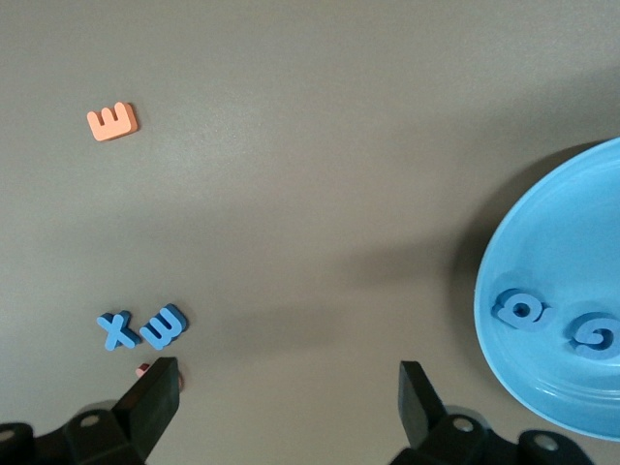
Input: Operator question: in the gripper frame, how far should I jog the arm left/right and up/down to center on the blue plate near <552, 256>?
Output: 16.4 cm right and 4.3 cm up
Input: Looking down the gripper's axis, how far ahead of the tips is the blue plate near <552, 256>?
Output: 7.9 cm
